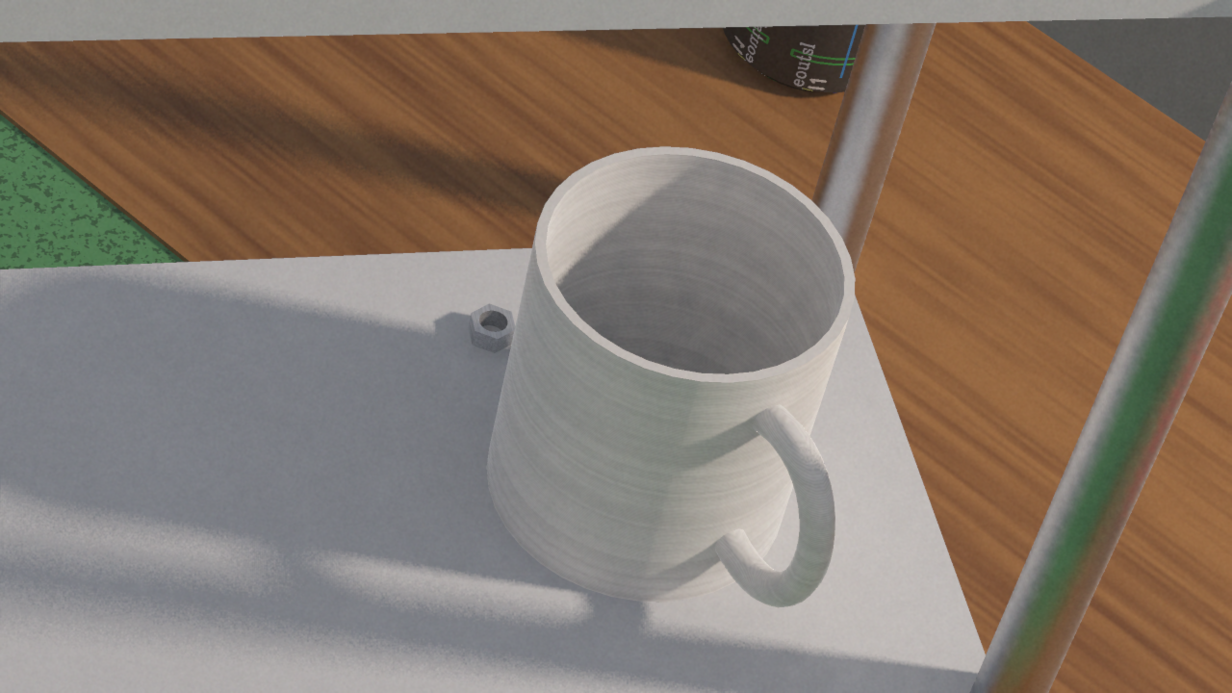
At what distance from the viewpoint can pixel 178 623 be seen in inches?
33.60

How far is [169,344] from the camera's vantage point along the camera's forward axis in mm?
923

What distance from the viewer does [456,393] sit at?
92.9cm

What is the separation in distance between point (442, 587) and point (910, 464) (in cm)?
15.7

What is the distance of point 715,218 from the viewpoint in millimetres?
893

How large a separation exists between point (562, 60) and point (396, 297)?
14.5 cm

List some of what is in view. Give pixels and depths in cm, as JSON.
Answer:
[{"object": "nut", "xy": [493, 320], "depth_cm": 94.8}]

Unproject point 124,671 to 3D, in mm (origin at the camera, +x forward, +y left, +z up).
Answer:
(840, 134, -89)

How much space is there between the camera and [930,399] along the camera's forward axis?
0.98 meters

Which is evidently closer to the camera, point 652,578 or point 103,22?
point 103,22

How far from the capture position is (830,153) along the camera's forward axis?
0.97 m

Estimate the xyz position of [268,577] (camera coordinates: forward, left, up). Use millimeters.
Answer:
(869, 98, -65)

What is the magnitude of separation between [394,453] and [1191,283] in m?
0.27

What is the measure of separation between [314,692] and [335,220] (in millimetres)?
196

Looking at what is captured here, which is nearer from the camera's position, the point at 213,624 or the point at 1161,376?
the point at 1161,376

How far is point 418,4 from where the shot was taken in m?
0.63

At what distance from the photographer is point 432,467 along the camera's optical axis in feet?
2.98
